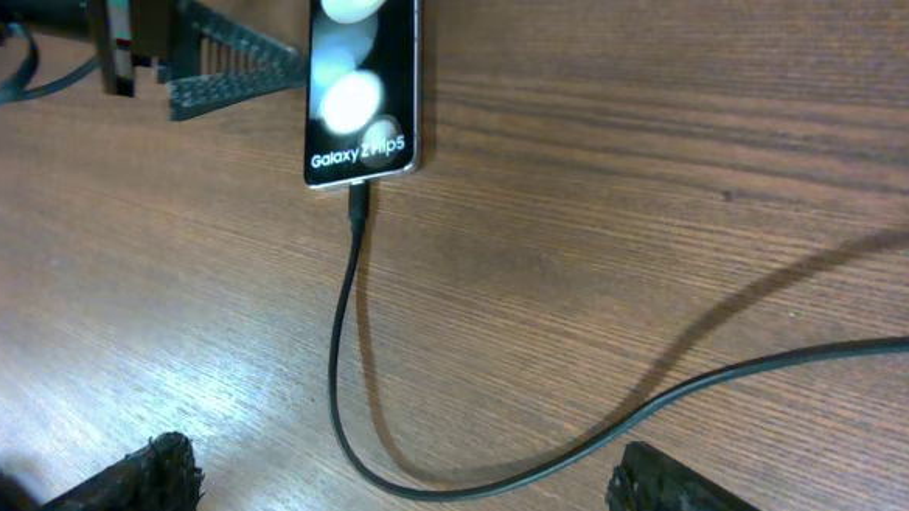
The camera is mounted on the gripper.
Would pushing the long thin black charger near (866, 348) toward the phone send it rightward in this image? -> no
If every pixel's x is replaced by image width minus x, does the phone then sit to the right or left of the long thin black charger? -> right
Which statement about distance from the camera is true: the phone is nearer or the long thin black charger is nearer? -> the long thin black charger is nearer
